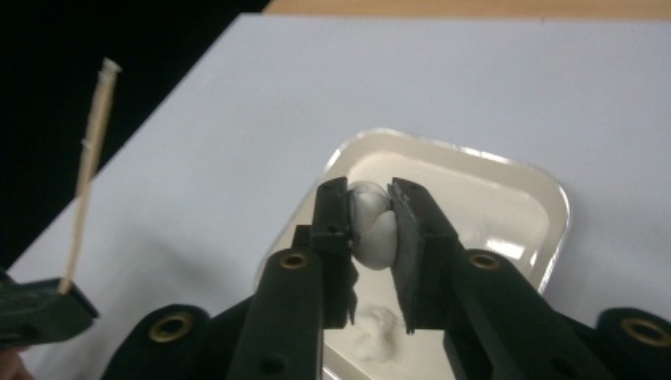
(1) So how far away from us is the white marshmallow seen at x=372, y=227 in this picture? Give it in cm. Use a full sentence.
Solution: From where the picture was taken, the white marshmallow seen at x=372, y=227 is about 9.5 centimeters away.
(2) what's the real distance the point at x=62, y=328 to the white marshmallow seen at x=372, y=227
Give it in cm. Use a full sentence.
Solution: Measured point to point, the point at x=62, y=328 and the white marshmallow seen at x=372, y=227 are 14.8 centimeters apart.
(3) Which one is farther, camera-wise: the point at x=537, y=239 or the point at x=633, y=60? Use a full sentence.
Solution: For the point at x=537, y=239 versus the point at x=633, y=60, the deeper object is the point at x=633, y=60.
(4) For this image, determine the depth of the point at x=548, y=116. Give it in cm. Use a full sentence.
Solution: By my estimate, the point at x=548, y=116 is 22.2 centimeters from the camera.
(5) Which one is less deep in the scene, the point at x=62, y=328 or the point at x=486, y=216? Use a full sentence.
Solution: Between the point at x=486, y=216 and the point at x=62, y=328, the nearer to the camera turns out to be the point at x=62, y=328.
